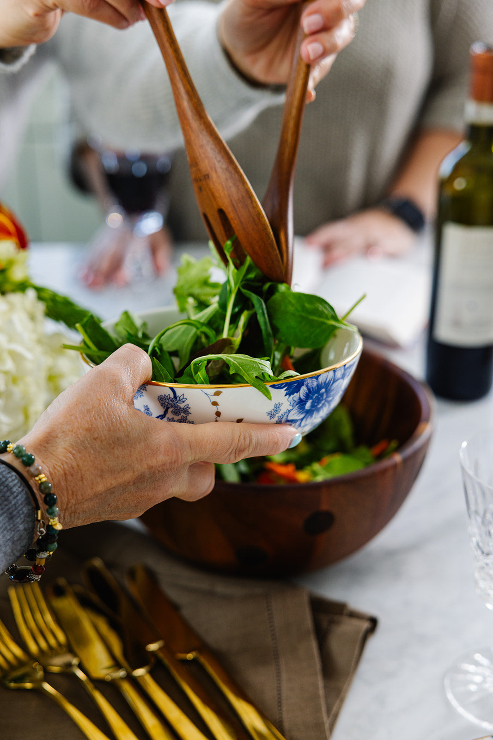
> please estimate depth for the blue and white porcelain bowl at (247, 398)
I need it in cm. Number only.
56.3
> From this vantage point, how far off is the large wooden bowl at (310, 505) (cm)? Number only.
64.4
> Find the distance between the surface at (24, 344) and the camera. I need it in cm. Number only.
69.5
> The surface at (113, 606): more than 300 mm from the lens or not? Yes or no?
Yes
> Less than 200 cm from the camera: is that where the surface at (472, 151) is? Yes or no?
Yes
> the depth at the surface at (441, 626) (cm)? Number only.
68.8
